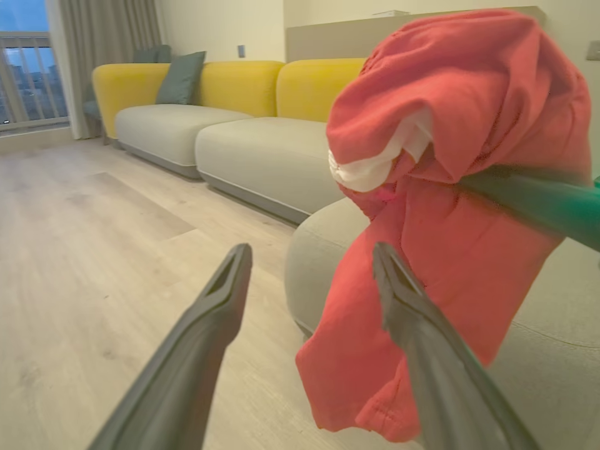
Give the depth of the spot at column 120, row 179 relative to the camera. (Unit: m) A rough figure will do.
~2.03m
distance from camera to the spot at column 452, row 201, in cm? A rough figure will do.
~16cm
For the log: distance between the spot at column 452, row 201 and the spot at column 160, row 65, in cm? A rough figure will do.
~315cm
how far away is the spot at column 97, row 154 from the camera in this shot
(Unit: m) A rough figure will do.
~2.59m
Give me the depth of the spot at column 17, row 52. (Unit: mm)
~2966mm
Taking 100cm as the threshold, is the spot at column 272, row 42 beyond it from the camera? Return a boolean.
true
